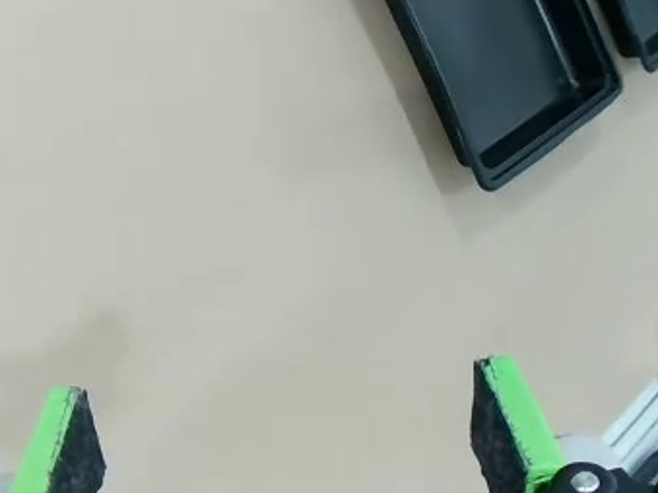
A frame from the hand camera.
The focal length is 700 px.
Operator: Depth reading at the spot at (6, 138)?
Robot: ~27.6 centimeters
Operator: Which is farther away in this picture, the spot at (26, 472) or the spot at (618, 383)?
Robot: the spot at (618, 383)
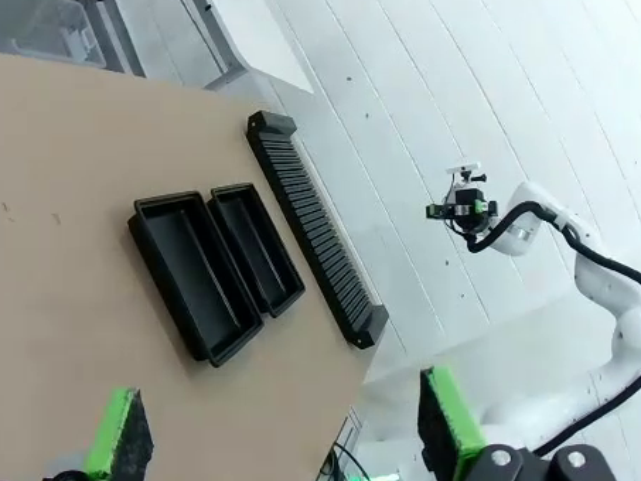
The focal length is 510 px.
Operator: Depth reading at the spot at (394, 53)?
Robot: ~193.3 centimeters
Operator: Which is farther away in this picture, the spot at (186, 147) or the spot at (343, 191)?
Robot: the spot at (343, 191)
